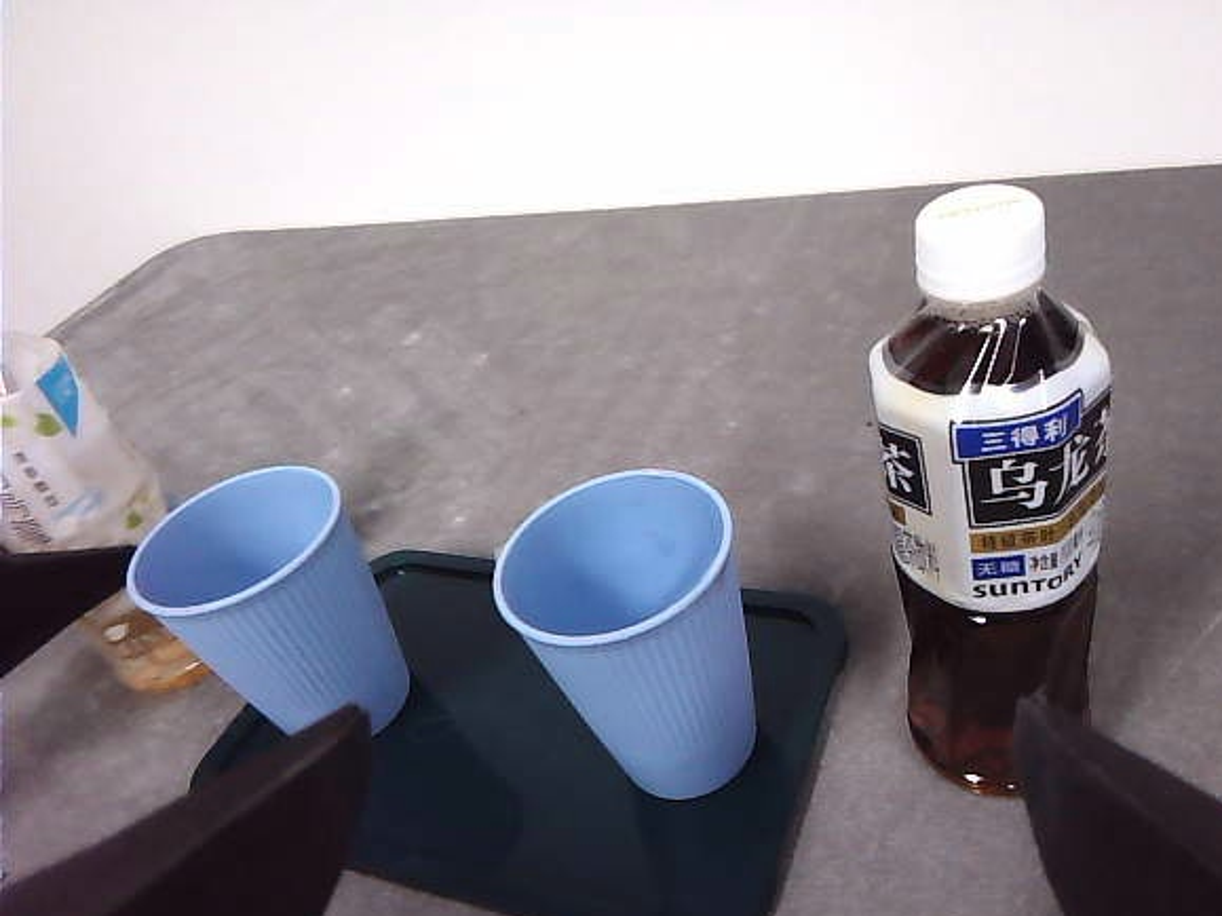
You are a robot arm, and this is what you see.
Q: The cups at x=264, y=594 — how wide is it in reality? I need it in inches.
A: about 3.0 inches
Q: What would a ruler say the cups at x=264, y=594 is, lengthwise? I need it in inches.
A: about 4.8 inches
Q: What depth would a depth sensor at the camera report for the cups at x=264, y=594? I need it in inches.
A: about 13.6 inches
